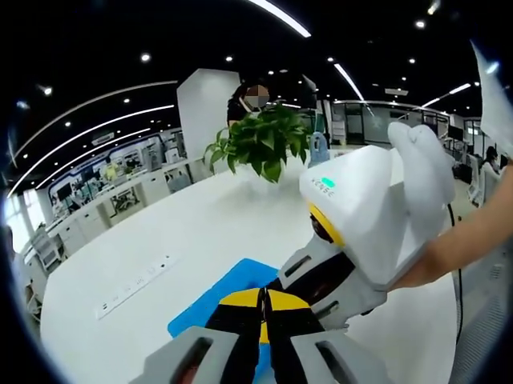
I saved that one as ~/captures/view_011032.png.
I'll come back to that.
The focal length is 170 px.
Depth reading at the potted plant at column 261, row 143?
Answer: Maybe 50.7 cm.
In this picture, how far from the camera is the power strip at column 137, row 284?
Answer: Maybe 27.3 cm.
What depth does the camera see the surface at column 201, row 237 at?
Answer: About 42.7 cm from the camera.
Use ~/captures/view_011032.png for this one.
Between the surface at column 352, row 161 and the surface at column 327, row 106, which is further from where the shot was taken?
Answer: It's the surface at column 327, row 106.
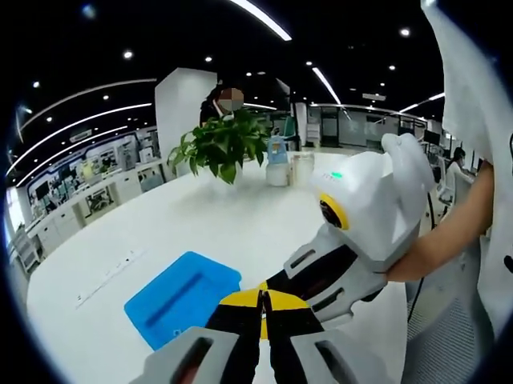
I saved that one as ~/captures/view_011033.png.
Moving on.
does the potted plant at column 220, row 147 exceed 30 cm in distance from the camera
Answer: Yes.
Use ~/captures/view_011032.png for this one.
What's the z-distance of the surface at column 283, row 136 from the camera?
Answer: 51.1 cm, roughly.
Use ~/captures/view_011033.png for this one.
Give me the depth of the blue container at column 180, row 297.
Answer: Roughly 23.9 cm.
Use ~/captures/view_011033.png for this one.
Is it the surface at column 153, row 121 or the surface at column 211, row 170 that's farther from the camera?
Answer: Farther: the surface at column 153, row 121
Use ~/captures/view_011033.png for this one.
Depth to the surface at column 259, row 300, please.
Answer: I'd estimate 9.0 cm.
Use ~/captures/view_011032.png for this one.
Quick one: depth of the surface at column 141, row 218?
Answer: Its depth is about 61.9 cm.
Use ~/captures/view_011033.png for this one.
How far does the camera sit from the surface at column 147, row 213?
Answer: Roughly 56.4 cm.
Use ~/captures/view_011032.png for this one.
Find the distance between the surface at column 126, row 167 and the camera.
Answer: Around 330.4 cm.
